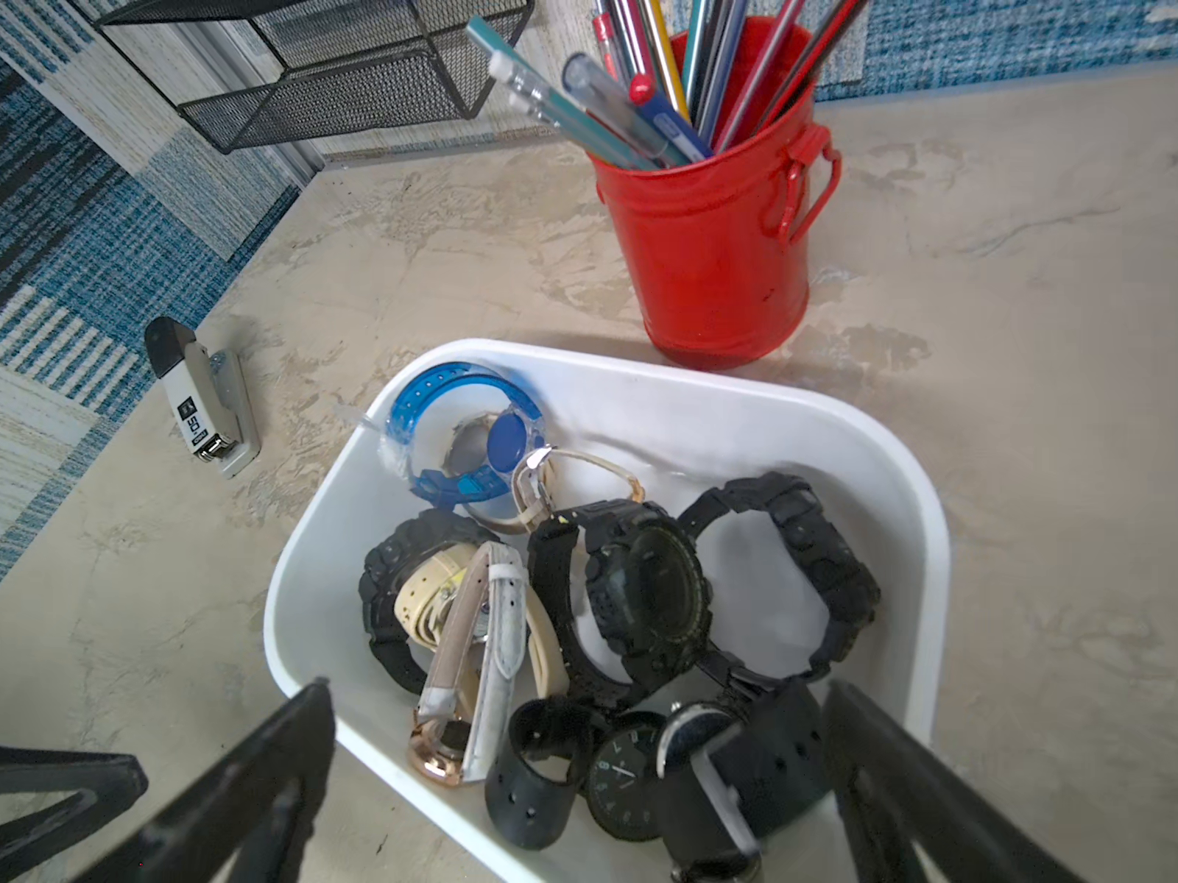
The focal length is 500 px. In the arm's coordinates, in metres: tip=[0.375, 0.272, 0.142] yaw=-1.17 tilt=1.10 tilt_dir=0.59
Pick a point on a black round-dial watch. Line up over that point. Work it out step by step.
Black round-dial watch: pixel (625, 772)
Going straight down, the gripper lands at: (658, 749)
Offset right in the image: about -0.017 m
Offset up in the image: about -0.005 m
Image right, in the arm's axes = (cos(yaw), sin(yaw)) = (cos(-1.17), sin(-1.17)) = (0.390, -0.921)
Image up, in the arm's axes = (-sin(yaw), cos(yaw)) = (0.921, 0.390)
Move = offset right * image right + offset up * image up = -0.017 * (0.390, -0.921) + (-0.005) * (0.921, 0.390) = (-0.011, 0.014) m
Target = tip + move = (0.375, 0.272) + (-0.011, 0.014) = (0.364, 0.286) m
Distance to move = sqrt((-0.011)^2 + 0.014^2) = 0.018 m
Lined up before the move (within 0.02 m)? 0.018 < 0.02, so yes
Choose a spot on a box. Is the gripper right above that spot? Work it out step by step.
Box: pixel (904, 488)
Going straight down, the gripper lands at: (658, 749)
Offset right in the image: about 0.085 m
Offset up in the image: about 0.064 m
Image right, in the arm's axes = (cos(yaw), sin(yaw)) = (cos(-1.17), sin(-1.17)) = (0.390, -0.921)
Image up, in the arm's axes = (-sin(yaw), cos(yaw)) = (0.921, 0.390)
Move = offset right * image right + offset up * image up = 0.085 * (0.390, -0.921) + 0.064 * (0.921, 0.390) = (0.092, -0.053) m
Target = tip + move = (0.375, 0.272) + (0.092, -0.053) = (0.467, 0.219) m
Distance to move = sqrt(0.092^2 + (-0.053)^2) = 0.106 m
Lined up (within 0.02 m)? 0.106 >= 0.02, so no
